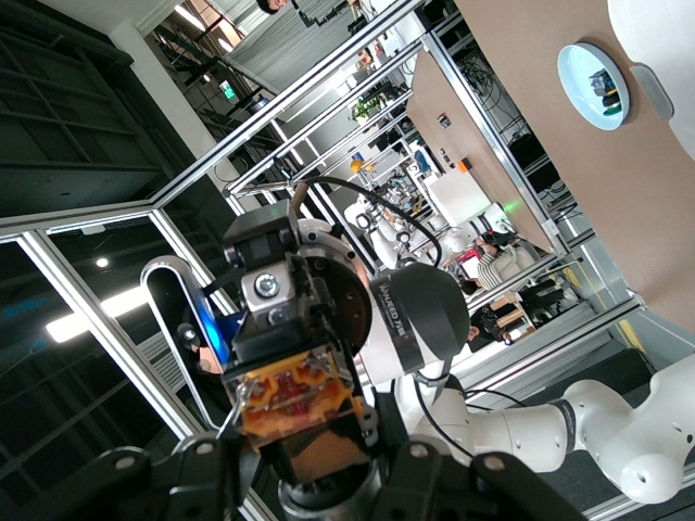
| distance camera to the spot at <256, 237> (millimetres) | 153 |
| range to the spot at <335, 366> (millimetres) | 132 |
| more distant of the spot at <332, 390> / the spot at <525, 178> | spot at <525, 178> |
